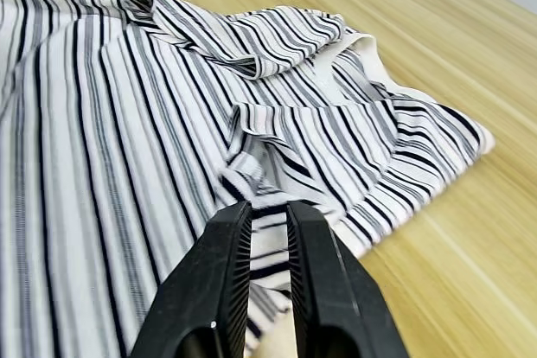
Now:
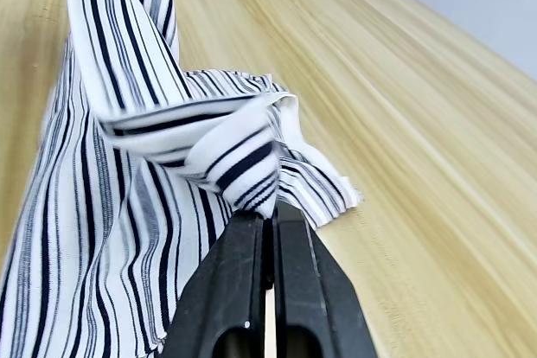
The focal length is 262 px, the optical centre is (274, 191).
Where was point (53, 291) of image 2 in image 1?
out of view
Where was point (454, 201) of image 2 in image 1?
out of view
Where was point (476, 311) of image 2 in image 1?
out of view
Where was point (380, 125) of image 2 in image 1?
[442, 84]
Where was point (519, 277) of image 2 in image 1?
out of view
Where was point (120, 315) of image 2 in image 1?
out of view
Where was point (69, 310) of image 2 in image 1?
out of view
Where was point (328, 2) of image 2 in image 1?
out of view
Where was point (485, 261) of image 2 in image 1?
out of view
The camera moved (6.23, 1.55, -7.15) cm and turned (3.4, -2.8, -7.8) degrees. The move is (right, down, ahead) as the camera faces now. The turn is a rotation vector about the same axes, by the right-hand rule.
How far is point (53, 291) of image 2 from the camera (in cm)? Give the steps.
Match in image 1: out of view, so can't triangulate
Depth by eye ~ 14.1 cm
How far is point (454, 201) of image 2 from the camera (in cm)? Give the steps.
Match in image 1: out of view, so can't triangulate
Depth by eye ~ 28.1 cm
